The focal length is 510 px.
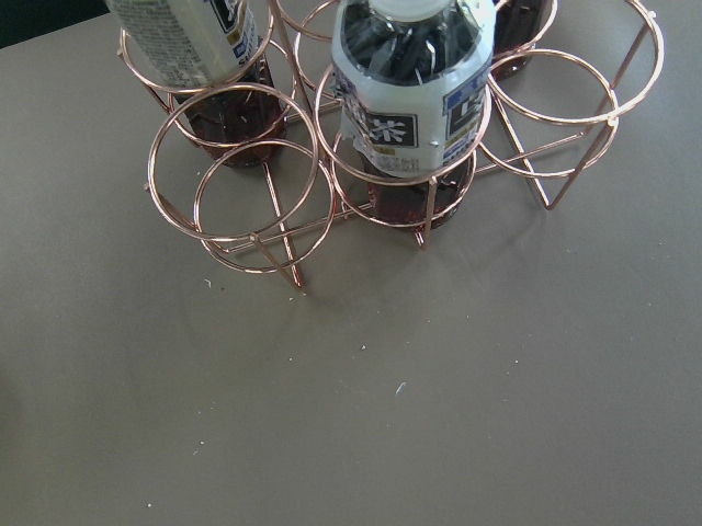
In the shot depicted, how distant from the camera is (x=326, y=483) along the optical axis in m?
0.315

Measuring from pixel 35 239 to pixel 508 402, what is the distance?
1.177 ft

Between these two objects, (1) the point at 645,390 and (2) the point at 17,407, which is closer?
(1) the point at 645,390

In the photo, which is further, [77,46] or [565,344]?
[77,46]

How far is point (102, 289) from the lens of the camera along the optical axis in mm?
368

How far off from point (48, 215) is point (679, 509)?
467 millimetres

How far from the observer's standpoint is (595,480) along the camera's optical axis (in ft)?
0.982

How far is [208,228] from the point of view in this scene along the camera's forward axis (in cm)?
37.2

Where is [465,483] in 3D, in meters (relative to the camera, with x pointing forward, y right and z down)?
(0.306, 0.068, 0.131)

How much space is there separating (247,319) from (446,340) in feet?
0.443

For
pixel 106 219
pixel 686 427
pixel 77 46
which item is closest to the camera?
pixel 686 427

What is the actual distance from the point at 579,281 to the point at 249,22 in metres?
0.252

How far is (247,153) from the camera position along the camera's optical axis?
355mm

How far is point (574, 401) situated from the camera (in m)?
0.313

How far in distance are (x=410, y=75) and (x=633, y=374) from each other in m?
0.244

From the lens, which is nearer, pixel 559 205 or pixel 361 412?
pixel 361 412

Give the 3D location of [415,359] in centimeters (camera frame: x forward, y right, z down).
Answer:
(33.0, 4.1, 6.1)

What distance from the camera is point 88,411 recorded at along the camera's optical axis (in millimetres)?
344

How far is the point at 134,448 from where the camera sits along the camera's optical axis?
33.4cm

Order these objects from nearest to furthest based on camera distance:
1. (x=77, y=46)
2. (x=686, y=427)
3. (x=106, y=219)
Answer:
(x=686, y=427) → (x=106, y=219) → (x=77, y=46)

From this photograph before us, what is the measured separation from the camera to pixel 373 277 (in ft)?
1.142

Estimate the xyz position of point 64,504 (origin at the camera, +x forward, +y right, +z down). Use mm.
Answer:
(329, -187, 155)

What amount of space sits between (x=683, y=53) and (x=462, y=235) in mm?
214
